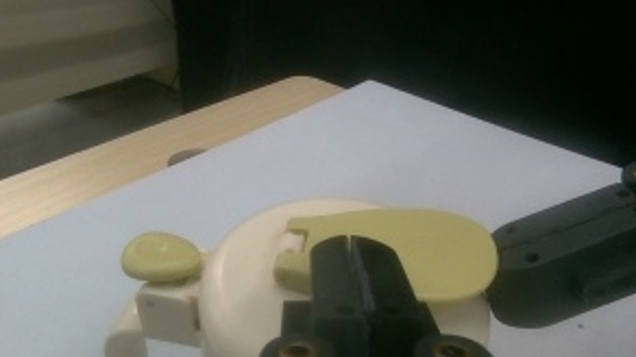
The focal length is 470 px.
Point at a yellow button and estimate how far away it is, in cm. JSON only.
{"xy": [162, 262], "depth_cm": 13.1}
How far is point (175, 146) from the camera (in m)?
0.44
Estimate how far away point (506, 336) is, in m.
0.27
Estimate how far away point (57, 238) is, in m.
0.30
